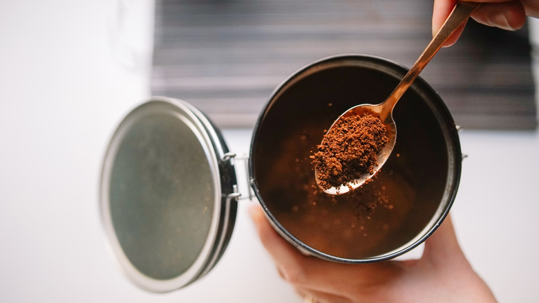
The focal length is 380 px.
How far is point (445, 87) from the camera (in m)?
0.29
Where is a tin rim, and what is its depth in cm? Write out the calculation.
Pixel: (435, 108)
Edge pixels: (269, 99), (456, 193)
Size in pixels = √((456 - 269)² + (193 - 99)²) = 209 px
Actual size ≈ 10.3 cm
Depth = focal length · actual size / size in pixels = 380 · 10.3 / 209 = 18.7 cm
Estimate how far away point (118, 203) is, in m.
0.24
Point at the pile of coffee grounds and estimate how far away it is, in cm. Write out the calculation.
Pixel: (349, 150)
Edge pixels: (318, 185), (379, 118)
Size in pixels = √((379 - 318)² + (185 - 118)²) = 91 px
Actual size ≈ 4.2 cm
Depth = focal length · actual size / size in pixels = 380 · 4.2 / 91 = 17.5 cm
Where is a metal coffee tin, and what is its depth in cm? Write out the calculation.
Pixel: (202, 193)
Edge pixels: (103, 207), (459, 146)
Size in pixels = √((459 - 103)² + (207 - 146)²) = 361 px
Actual size ≈ 19.5 cm
Depth = focal length · actual size / size in pixels = 380 · 19.5 / 361 = 20.5 cm
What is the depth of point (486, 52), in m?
0.30
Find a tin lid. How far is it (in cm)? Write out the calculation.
Pixel: (166, 194)
Edge pixels: (165, 97), (168, 290)
Size in pixels = √((168 - 165)² + (290 - 97)²) = 193 px
Actual size ≈ 11.1 cm
Depth = focal length · actual size / size in pixels = 380 · 11.1 / 193 = 21.9 cm
